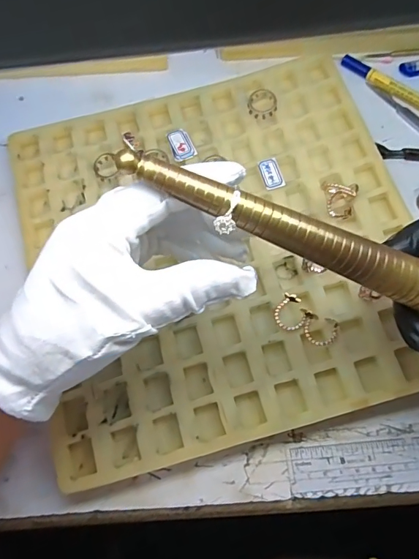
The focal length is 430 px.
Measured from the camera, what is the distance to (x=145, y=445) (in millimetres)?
250

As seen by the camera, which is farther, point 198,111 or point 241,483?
point 198,111

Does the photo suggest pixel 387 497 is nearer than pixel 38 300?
No

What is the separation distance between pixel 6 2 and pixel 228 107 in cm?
28.7

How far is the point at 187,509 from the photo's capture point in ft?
0.834

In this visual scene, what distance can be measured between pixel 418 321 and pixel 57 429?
211mm

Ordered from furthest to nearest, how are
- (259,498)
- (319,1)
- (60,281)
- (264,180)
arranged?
(319,1), (264,180), (259,498), (60,281)

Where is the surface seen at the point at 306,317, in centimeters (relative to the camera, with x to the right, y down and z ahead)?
(6.1, 2.5, 27.2)

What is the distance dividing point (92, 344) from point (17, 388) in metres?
0.040

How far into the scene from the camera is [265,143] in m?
0.325

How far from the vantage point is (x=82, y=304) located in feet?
0.587

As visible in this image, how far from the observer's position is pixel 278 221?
0.184 m

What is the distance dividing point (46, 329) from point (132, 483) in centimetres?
13.1

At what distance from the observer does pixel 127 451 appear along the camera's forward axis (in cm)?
25.9

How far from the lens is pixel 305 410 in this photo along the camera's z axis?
0.851 feet

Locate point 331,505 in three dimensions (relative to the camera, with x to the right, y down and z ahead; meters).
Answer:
(0.073, 0.136, 0.256)

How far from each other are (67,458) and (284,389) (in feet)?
0.450

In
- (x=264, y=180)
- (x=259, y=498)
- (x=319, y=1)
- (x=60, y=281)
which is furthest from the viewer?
(x=319, y=1)

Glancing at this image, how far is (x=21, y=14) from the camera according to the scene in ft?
1.466

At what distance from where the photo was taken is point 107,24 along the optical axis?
0.476m

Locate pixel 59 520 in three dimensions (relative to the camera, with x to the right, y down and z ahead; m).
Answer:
(-0.089, 0.143, 0.250)

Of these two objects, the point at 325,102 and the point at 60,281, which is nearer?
the point at 60,281

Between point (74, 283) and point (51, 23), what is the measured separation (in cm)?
41.4
